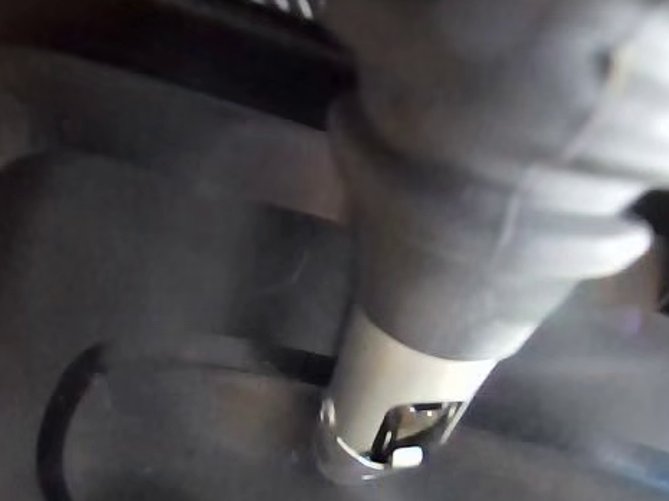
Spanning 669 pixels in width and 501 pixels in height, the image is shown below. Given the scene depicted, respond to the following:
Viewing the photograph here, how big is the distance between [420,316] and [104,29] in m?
0.18

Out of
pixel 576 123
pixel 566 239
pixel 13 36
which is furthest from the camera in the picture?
pixel 13 36

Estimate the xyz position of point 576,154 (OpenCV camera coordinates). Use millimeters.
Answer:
(47, -18, 85)

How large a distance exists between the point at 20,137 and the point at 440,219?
215mm

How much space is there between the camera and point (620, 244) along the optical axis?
6.6cm

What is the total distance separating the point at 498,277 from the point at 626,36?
2.14 inches

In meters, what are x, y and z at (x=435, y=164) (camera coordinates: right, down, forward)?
(0.018, -0.015, 0.078)

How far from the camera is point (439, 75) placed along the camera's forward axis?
99mm

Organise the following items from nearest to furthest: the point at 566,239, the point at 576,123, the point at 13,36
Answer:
1. the point at 566,239
2. the point at 576,123
3. the point at 13,36

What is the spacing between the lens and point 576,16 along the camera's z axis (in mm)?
86

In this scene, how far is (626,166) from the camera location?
66 mm

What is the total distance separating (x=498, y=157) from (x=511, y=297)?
0.083 ft

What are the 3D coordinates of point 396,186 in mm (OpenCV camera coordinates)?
(11, -11, 77)

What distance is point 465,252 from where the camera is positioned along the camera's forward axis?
8.7 cm

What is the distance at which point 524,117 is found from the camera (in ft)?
0.31

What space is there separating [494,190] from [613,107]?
0.03 m

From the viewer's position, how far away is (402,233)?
7.9 cm

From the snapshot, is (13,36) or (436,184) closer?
(436,184)

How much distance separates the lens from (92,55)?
0.20 metres

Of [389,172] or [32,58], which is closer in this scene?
[389,172]

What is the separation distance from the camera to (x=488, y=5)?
70mm
